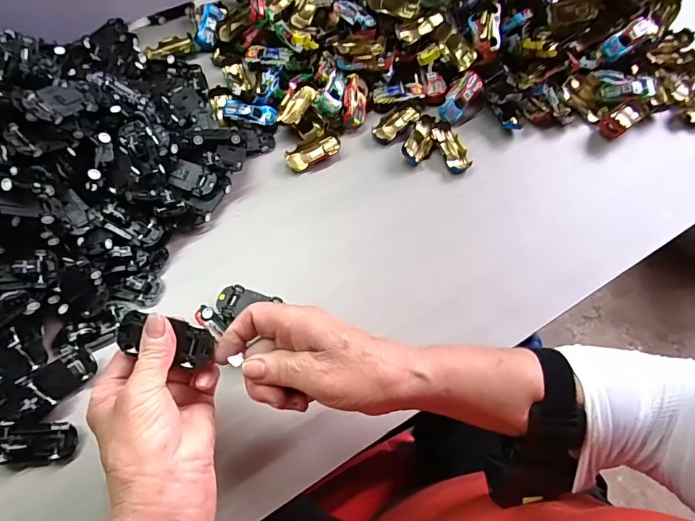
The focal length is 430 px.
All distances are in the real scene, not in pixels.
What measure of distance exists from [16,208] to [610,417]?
466 millimetres

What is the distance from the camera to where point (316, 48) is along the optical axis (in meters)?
0.520

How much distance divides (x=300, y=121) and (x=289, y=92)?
0.033 m

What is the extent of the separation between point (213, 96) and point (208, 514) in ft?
1.433

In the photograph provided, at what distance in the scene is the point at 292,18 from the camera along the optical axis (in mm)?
564

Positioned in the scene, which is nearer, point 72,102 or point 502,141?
point 72,102

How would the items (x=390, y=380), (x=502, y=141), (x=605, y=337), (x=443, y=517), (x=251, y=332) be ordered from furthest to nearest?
(x=605, y=337)
(x=502, y=141)
(x=443, y=517)
(x=251, y=332)
(x=390, y=380)

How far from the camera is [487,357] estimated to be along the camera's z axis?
0.292 meters

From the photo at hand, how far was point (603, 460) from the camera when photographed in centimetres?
29.7

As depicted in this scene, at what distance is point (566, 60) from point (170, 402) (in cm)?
57.4

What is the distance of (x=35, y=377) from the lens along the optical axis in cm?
35.3

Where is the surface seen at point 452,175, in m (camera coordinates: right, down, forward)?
(0.118, -0.096, 0.486)

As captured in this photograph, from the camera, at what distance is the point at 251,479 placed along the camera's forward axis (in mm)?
352

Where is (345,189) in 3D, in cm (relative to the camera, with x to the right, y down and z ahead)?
(-0.2, -8.0, 48.8)

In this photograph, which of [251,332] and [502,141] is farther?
[502,141]

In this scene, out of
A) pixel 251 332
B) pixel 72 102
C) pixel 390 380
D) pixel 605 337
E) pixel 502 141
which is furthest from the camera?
pixel 605 337

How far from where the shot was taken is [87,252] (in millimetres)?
388

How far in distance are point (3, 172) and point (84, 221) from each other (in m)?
0.072

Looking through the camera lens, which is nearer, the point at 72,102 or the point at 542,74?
the point at 72,102

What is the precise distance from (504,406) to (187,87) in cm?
48.1

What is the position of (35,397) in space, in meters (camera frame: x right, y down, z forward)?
(-0.254, 0.111, 0.346)

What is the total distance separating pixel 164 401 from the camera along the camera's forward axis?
26.3cm

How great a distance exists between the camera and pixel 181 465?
254 millimetres
